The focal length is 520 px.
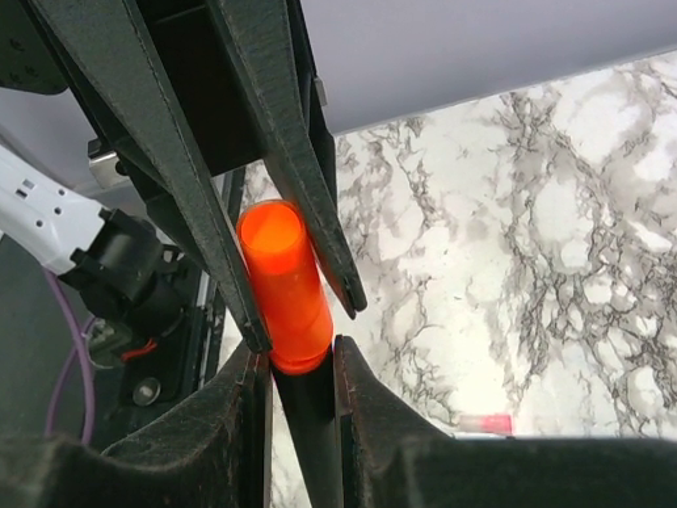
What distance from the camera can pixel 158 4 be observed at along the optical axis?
0.135 metres

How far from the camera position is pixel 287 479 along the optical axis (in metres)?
0.421

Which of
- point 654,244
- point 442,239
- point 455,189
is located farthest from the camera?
point 455,189

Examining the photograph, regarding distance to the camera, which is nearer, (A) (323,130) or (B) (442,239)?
(A) (323,130)

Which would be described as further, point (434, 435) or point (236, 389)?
point (236, 389)

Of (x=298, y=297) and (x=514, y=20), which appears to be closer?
(x=298, y=297)

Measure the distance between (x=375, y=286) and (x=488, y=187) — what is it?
163mm

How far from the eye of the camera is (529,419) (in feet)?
1.299

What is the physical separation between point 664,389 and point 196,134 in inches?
15.22

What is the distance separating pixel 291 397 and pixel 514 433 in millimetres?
317

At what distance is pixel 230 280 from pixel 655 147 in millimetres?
540

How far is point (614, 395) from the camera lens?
0.388 metres

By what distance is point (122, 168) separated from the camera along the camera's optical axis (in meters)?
0.162

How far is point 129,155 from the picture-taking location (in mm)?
143

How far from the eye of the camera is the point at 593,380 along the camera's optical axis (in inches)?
15.72

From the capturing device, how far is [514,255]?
1.605ft

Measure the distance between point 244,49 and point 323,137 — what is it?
0.180 ft

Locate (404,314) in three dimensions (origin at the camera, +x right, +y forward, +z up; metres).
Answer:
(0.062, 0.486, -0.057)

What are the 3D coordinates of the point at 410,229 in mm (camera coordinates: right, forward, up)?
(75, 547, 26)

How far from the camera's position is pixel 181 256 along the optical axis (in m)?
0.611

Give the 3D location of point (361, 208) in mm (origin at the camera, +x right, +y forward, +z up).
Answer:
(26, 587, 51)

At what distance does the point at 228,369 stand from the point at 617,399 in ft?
1.212

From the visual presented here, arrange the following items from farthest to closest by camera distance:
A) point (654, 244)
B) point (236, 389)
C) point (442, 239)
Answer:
point (442, 239), point (654, 244), point (236, 389)
